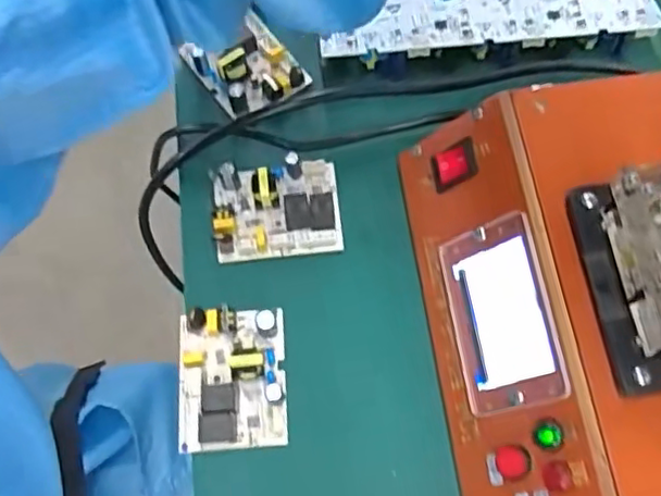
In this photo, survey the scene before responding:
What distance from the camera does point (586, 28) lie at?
17.70 inches

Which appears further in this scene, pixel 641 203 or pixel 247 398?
pixel 247 398

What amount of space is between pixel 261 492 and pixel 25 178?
1.049 ft

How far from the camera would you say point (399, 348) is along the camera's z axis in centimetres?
51.4

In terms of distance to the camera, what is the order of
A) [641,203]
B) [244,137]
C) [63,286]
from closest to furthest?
1. [641,203]
2. [244,137]
3. [63,286]

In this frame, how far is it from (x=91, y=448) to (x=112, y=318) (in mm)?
823

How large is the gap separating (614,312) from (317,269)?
0.779 ft

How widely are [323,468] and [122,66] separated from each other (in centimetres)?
36.2

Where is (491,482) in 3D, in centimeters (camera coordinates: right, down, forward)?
(8.6, 12.5, 34.3)

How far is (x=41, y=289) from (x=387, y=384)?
882 mm

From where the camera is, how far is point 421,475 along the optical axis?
1.683 feet

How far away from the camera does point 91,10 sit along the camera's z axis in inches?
10.69

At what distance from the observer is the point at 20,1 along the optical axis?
0.801 feet

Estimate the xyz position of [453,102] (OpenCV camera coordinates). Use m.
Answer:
(0.083, -0.098, 0.434)

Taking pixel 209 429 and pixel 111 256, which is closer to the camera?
pixel 209 429

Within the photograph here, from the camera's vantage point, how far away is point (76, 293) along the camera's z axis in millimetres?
1215

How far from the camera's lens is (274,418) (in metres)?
0.379

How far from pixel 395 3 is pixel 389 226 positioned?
0.161 meters

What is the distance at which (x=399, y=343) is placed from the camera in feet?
1.683

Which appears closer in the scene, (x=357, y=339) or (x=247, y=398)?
(x=247, y=398)

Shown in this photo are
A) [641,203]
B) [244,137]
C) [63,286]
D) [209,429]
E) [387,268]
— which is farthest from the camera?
[63,286]

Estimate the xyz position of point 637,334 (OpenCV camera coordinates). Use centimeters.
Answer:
(14.8, 4.2, 30.7)

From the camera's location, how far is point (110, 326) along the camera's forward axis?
124.6cm
